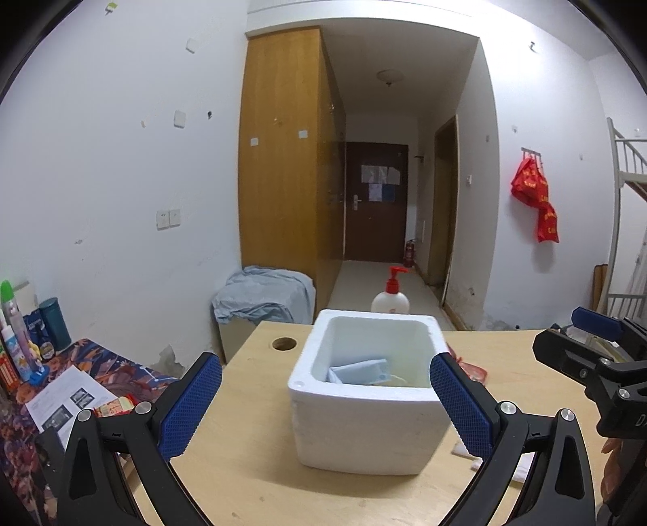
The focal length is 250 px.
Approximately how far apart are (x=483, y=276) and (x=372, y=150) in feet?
9.863

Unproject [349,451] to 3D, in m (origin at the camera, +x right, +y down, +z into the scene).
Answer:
(0.029, 0.198, 0.241)

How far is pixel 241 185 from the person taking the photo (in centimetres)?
166.4

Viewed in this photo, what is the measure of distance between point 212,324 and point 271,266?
62.2cm

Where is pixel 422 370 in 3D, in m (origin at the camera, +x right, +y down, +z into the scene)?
(0.134, 0.121, 0.308)

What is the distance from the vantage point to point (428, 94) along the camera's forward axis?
230.0 centimetres

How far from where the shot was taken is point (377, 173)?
3.792 m

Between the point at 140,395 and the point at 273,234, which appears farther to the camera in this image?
the point at 273,234

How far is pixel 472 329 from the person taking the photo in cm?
172.9

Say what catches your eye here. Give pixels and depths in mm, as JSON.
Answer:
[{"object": "blue face mask", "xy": [360, 370], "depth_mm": 363}, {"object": "white foam box", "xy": [366, 429], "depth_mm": 222}, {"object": "wooden table", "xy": [259, 478], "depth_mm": 247}]

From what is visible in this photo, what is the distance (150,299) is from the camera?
92.9cm

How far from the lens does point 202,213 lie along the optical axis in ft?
4.209

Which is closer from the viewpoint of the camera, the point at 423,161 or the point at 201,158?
the point at 201,158

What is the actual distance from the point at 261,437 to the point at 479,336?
1.941ft

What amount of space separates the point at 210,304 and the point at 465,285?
79.65 inches

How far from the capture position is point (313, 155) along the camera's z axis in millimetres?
1533

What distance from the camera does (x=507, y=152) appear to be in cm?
119.7

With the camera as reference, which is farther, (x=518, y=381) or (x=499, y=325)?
(x=499, y=325)
